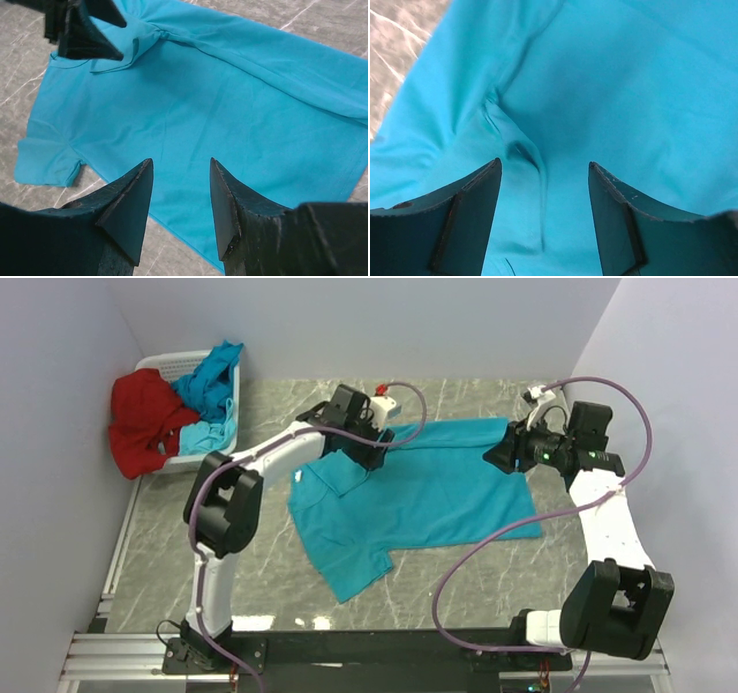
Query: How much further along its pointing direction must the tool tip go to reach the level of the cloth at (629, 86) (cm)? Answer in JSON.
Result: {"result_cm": 9.5}
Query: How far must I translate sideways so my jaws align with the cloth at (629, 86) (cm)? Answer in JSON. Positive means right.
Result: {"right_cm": 7.8}
